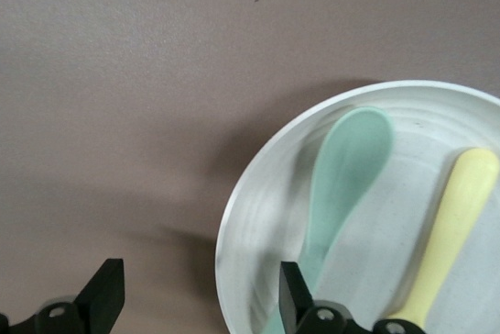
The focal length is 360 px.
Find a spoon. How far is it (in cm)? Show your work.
Pixel: (355, 150)
Endpoints: (303, 243), (378, 109)
Apparent size = √((378 − 303)² + (243 − 109)²) = 154 px
True size ≈ 8.4 cm
Depth = focal length × true size ÷ apparent size = 360 × 8.4 ÷ 154 = 19.6 cm
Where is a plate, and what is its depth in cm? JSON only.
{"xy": [441, 118], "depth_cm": 20.2}
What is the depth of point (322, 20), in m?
0.20
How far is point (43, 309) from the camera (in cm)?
11.3
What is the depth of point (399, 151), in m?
0.21
